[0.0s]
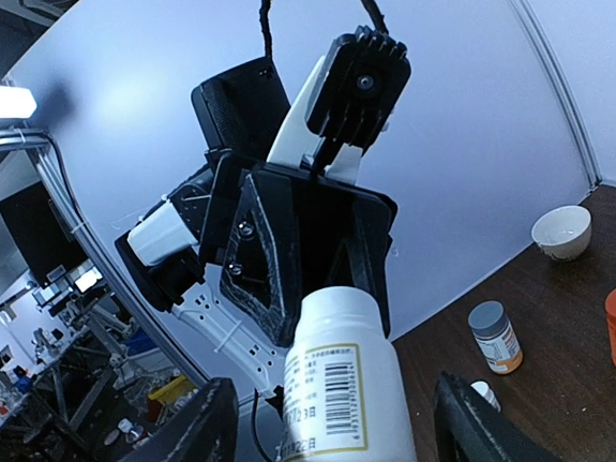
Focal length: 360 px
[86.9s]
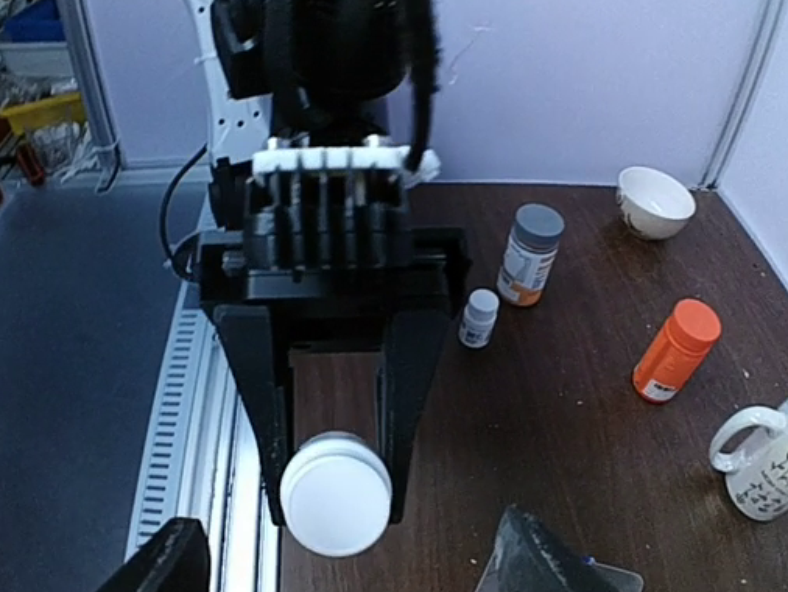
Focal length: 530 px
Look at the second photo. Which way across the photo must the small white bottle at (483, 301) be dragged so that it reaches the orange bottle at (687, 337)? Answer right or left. right
